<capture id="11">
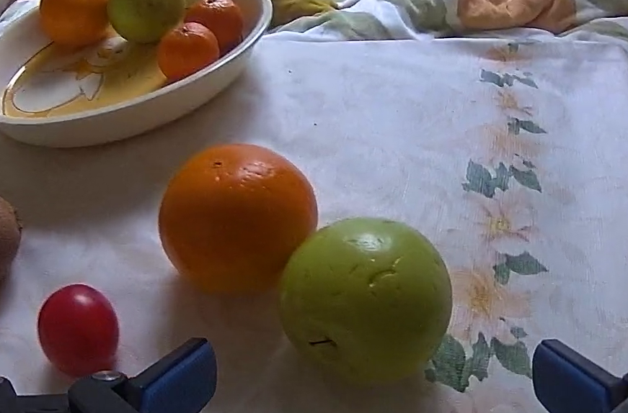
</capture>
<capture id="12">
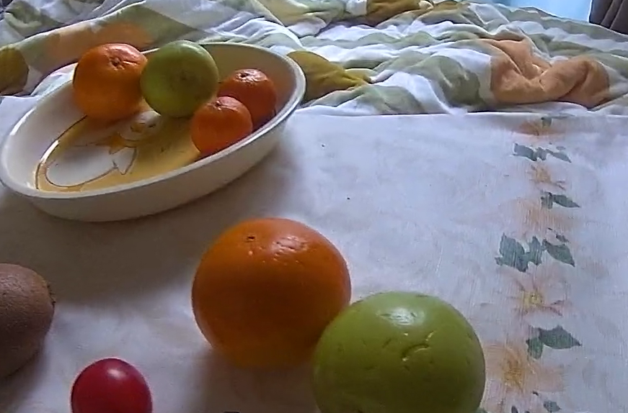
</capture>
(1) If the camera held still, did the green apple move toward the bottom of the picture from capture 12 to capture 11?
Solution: No
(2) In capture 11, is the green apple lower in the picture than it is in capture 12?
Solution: No
